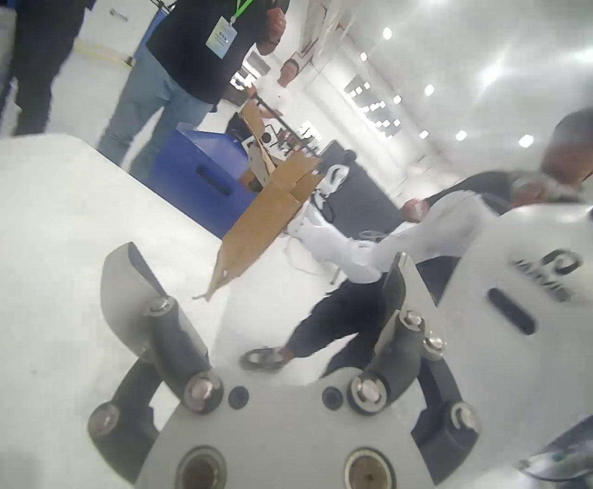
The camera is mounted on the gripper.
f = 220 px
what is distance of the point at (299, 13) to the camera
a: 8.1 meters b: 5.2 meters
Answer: b
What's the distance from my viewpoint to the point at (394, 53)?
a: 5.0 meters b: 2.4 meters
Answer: a
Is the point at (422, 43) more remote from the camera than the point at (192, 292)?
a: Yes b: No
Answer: a
